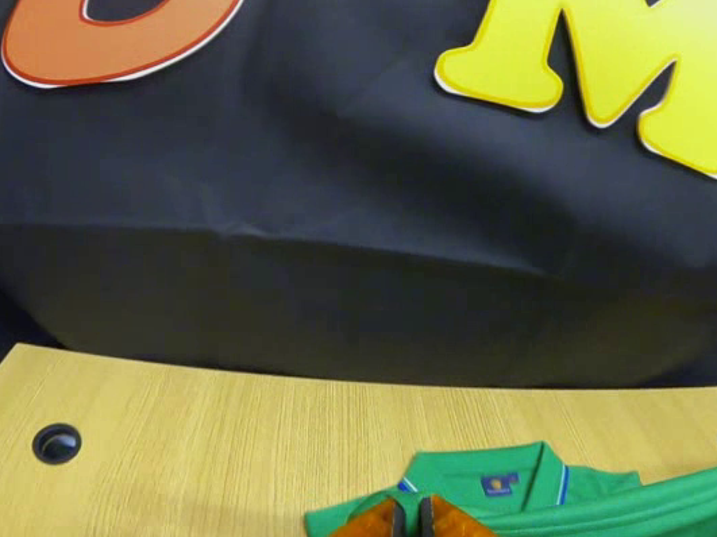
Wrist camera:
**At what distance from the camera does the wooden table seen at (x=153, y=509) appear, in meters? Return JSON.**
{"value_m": 0.267}

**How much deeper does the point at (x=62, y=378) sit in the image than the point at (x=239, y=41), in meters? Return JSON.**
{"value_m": 0.081}

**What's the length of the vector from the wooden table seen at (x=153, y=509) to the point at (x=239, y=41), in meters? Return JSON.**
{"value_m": 0.430}

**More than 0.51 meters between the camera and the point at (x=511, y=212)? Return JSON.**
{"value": false}

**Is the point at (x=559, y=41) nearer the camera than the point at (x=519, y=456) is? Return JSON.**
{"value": true}

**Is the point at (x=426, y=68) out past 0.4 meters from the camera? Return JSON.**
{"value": false}

